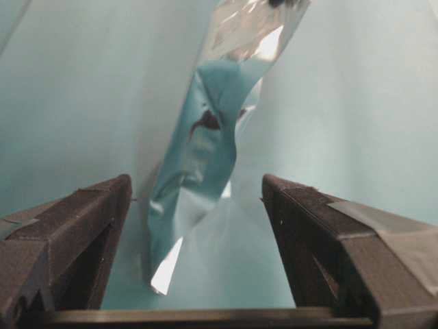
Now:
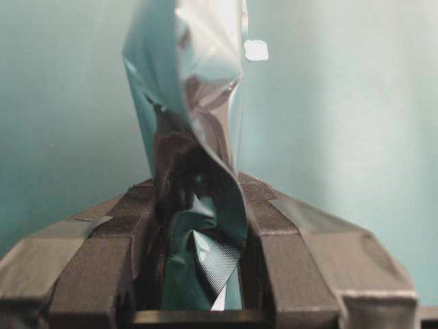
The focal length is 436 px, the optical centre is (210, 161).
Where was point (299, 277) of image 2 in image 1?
moved
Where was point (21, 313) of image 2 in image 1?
on the gripper
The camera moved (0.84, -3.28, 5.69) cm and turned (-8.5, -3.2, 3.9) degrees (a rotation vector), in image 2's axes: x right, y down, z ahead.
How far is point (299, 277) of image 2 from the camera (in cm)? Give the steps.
Same point in image 1: it moved, so can't triangulate
Depth ≈ 7.8 cm
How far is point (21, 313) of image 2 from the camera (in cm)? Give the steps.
Same point in image 1: it moves with the camera, so can't triangulate
Depth ≈ 7.3 cm
